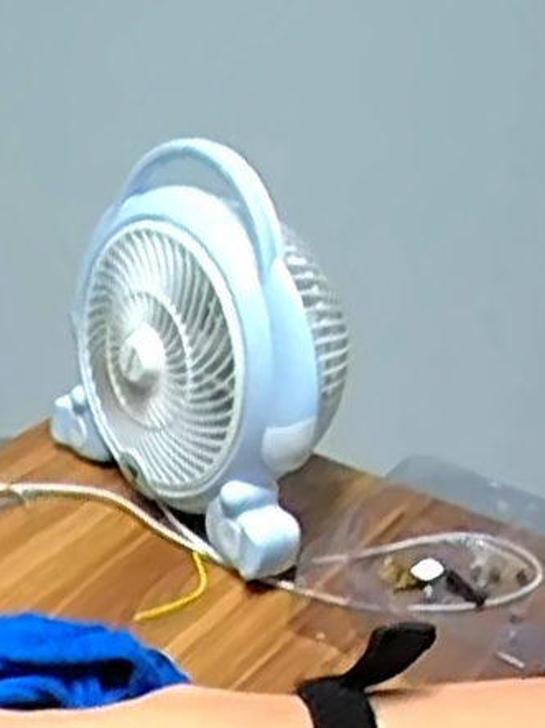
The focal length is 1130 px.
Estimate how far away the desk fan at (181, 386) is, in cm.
81.2
